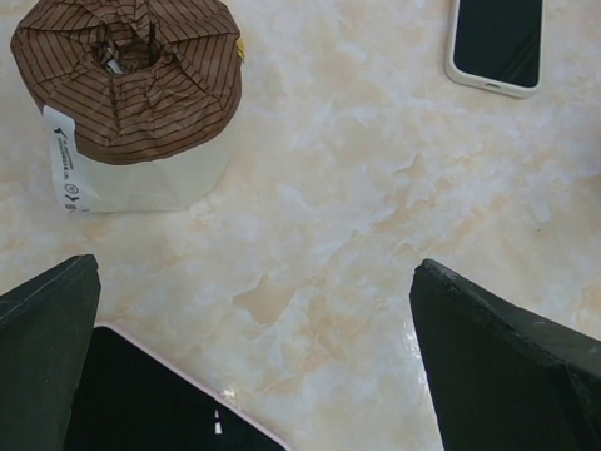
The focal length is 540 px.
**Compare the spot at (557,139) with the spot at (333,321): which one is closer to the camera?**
spot at (333,321)

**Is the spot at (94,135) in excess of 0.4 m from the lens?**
No.

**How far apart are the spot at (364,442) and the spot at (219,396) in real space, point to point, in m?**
0.095

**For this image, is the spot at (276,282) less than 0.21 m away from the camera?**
No.

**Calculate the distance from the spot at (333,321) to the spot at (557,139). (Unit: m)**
0.234

